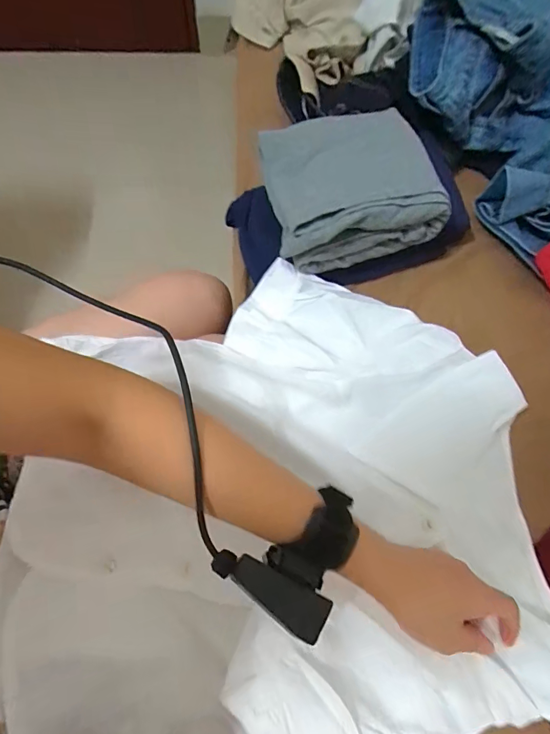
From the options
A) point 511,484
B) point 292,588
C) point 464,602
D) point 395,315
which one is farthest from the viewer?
point 395,315

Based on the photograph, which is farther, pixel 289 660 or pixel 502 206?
pixel 502 206

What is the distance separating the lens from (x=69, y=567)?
32.3 centimetres

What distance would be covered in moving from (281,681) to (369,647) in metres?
0.073

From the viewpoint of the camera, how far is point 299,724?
29.7cm

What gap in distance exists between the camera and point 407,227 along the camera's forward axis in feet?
1.366

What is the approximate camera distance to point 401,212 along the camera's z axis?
0.398 m

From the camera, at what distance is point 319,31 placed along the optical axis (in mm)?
631

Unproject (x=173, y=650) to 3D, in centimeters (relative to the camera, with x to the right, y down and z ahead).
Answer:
(-8.6, 24.1, 34.8)

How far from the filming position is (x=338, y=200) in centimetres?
38.8

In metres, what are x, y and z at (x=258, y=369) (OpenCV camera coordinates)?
(-0.016, 0.002, 0.399)

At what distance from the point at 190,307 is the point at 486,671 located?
1.464 ft

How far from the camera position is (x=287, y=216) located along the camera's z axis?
0.407m

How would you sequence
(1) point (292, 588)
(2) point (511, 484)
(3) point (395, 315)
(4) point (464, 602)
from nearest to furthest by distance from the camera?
(1) point (292, 588), (4) point (464, 602), (2) point (511, 484), (3) point (395, 315)

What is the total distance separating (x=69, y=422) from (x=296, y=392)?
0.712 feet

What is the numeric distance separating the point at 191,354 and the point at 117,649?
0.841ft

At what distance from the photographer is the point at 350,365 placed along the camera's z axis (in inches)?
16.58

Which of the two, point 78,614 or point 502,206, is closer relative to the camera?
point 78,614

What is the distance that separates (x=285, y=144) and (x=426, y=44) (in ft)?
0.784

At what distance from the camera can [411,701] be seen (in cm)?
31.3

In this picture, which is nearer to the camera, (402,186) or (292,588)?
(292,588)

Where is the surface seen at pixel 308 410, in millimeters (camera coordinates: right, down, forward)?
(33, 43, 403)

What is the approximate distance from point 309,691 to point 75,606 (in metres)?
0.193
